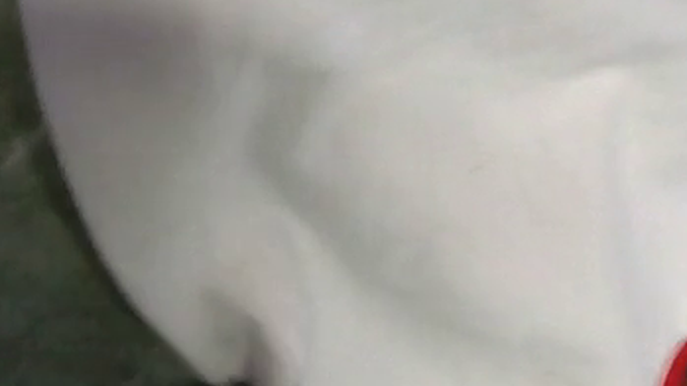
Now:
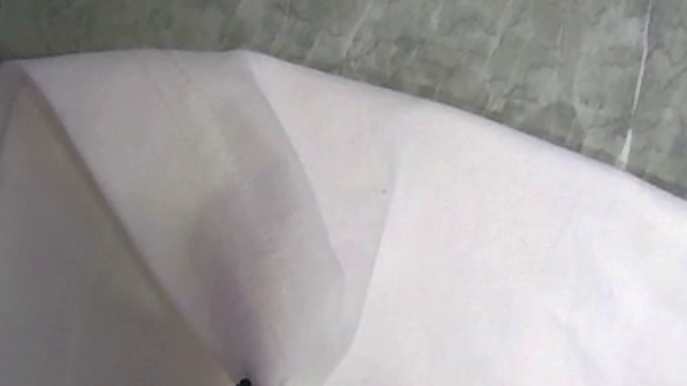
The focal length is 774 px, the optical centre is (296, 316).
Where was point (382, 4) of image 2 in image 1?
out of view
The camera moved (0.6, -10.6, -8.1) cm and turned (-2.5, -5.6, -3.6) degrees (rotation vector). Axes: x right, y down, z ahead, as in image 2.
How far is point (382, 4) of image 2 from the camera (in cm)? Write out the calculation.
Same point in image 1: out of view, so can't triangulate
Estimated depth: about 17.9 cm
